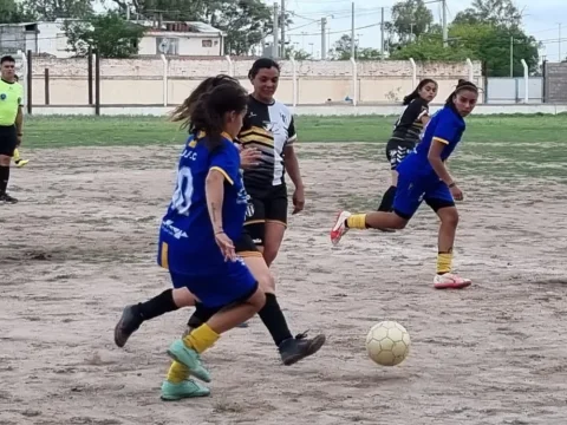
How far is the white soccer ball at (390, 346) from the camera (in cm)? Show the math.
Endpoints: (364, 343), (411, 343)
Physical size ≈ 24.0 cm
Size in pixels = 411 − 364 = 47 px
Focal length ≈ 1380 px
Depth = focal length × physical size / size in pixels = 1380 × 24.0 / 47 = 704.7 cm
